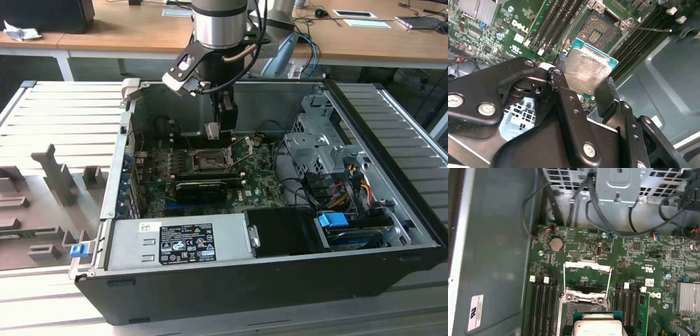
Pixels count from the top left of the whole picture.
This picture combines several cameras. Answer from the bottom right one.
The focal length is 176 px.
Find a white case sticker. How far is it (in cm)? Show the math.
Pixel: (475, 312)
Opposite edges: (473, 329), (477, 295)
Apparent size = sqrt((477 - 473)^2 + (329 - 295)^2) = 34 px
Real size ≈ 3.0 cm
Distance = focal length * real size / apparent size = 176 * 3.0 / 34 = 15.5 cm
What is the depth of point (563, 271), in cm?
26.7
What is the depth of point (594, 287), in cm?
26.4
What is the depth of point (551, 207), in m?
0.28
